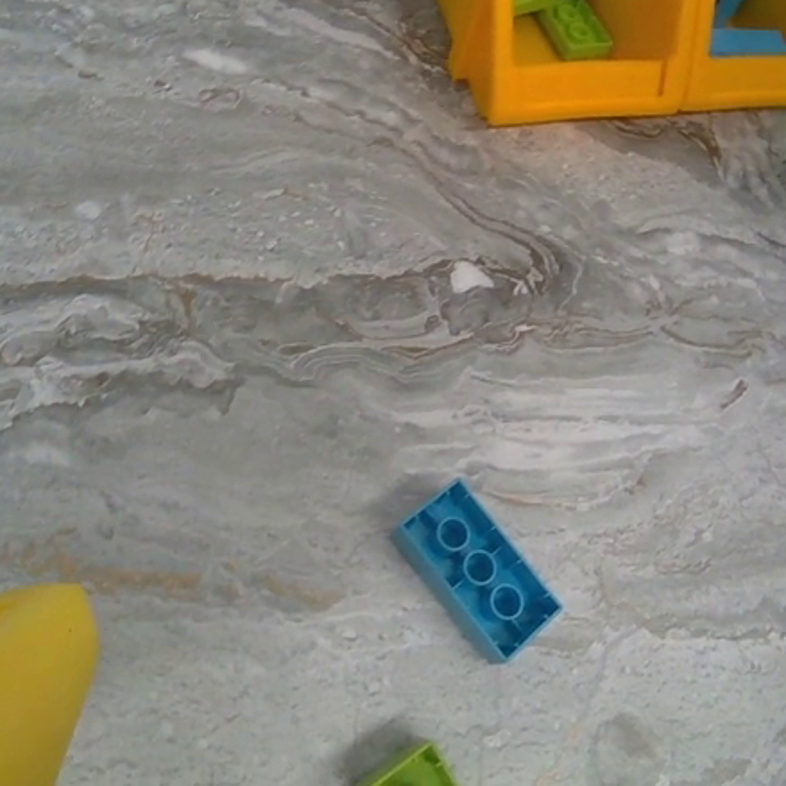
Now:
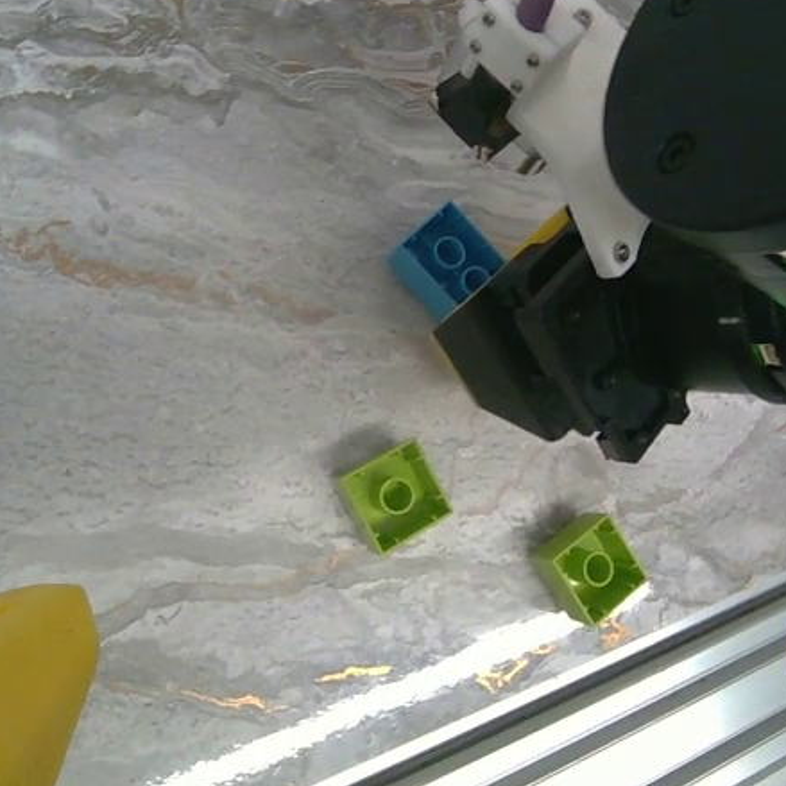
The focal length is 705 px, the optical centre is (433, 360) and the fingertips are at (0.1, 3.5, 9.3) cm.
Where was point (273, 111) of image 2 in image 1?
[275, 394]
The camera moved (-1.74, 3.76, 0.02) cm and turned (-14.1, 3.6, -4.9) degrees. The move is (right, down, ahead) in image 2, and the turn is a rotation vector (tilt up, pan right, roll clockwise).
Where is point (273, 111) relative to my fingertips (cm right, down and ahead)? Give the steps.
In image 1: (275, 394)
Lens distortion: small
Without the rotation = (275, 394) rotated by (14.1, -3.6, 4.9) degrees = (229, 202)
Parallax in y = 202 − 111 = 91 px
Pixels from centre = 202 − 360 = -158 px
Depth = (focal length × move down − pixels from centre × move ahead) ÷ parallax = (705 × 3.76 − (-158) × 0.02) ÷ 91 = (2650.8 − (-3.16)) ÷ 91 = 2653.96 ÷ 91 = 29.2 cm
Right of the camera ≈ -6.7 cm
Down from the camera ≈ -10.4 cm
Offset = (right, down, depth) − fingertips = (-6.7, -10.4, 29.2) − (0.1, 3.5, 9.3) = (-6.8, -13.9, 19.9) cm
Between the fingers? no
